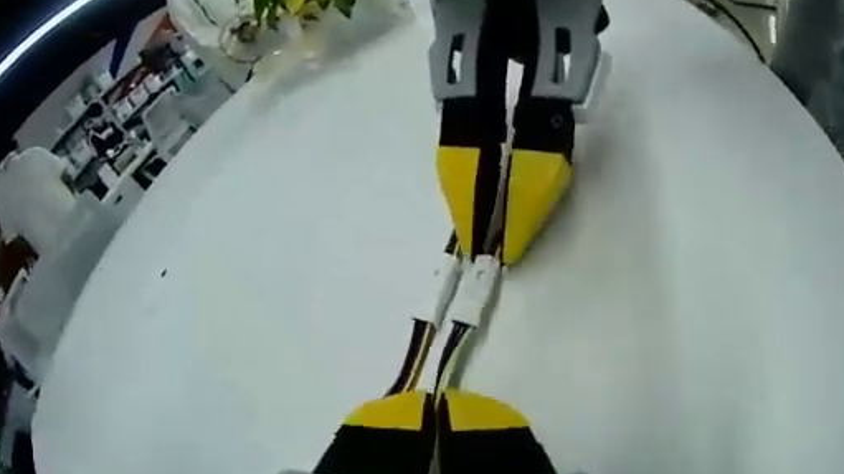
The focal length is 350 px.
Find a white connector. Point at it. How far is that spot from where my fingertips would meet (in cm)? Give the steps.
Where the fingertips would meet: at (433, 363), depth ≈ 12.4 cm
White connector: at (478, 284), depth ≈ 14.2 cm
Forward = object depth - fingertip depth = 14.2 - 12.4 = 1.8 cm
Right of the fingertips ≈ 1.8 cm
Down from the fingertips ≈ -2.8 cm
Distance = sqrt(forward^2 + right^2 + down^2) = sqrt(1.8^2 + 1.8^2 + (-2.8)^2) = 3.8 cm
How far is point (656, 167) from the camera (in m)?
0.154
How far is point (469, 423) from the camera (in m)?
0.085
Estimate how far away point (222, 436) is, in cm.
14.0
